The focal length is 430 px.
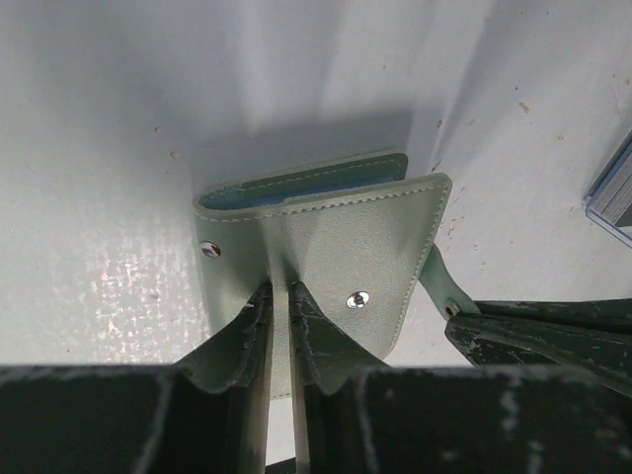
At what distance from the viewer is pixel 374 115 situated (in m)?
0.13

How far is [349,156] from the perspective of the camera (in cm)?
13.8

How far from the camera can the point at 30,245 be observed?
0.11m

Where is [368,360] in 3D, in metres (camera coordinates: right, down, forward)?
(0.010, 0.023, 0.080)

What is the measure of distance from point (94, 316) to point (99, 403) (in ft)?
0.40

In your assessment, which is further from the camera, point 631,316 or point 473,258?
point 473,258

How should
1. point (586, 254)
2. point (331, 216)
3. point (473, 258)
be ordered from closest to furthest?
point (331, 216) < point (473, 258) < point (586, 254)

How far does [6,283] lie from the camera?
0.379ft

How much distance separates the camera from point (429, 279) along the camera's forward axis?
0.17m

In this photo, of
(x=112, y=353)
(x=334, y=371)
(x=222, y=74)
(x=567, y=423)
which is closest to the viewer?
(x=567, y=423)

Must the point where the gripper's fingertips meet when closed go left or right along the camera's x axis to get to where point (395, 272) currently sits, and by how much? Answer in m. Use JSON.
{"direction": "right", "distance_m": 0.042}

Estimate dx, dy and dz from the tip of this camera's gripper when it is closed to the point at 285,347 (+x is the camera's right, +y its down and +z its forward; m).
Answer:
(0.001, 0.024, 0.017)

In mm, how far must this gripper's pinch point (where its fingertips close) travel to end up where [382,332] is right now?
60

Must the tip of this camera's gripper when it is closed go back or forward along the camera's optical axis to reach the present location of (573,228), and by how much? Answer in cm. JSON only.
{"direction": "forward", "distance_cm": 8.2}

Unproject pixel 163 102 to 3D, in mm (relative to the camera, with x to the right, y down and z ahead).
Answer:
(-38, -34, 103)

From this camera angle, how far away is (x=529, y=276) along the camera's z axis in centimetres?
24.5

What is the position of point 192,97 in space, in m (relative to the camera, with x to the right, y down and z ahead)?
(-0.031, -0.035, 0.105)

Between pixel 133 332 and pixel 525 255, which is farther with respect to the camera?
pixel 525 255

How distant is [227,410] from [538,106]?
6.30 inches

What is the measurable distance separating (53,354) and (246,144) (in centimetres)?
9.9

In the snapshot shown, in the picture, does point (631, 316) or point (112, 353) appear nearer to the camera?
point (631, 316)

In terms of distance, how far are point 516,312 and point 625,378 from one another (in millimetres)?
41

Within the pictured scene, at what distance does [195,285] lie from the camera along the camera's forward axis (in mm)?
146

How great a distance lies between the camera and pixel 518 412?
0.110 ft

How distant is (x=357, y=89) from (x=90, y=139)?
7.4cm

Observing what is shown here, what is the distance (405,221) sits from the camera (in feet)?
0.47
